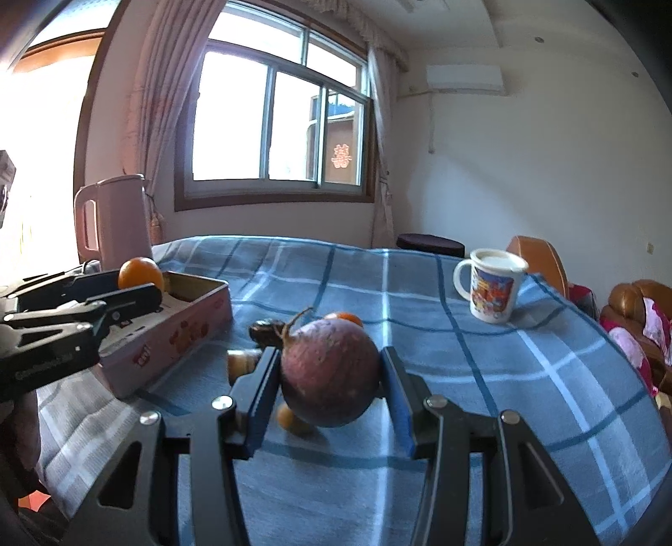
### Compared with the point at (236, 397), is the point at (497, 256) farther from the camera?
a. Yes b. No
a. Yes

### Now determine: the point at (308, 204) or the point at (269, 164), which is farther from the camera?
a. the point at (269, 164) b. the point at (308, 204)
b. the point at (308, 204)

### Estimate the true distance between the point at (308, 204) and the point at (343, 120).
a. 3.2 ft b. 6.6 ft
a. 3.2 ft

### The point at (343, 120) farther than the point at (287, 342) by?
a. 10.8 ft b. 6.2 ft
b. 6.2 ft

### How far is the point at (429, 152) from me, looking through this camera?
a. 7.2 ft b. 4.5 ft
a. 7.2 ft

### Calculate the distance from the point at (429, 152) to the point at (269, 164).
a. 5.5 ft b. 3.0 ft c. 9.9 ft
a. 5.5 ft

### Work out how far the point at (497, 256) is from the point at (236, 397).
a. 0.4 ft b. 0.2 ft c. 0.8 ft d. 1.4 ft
d. 1.4 ft

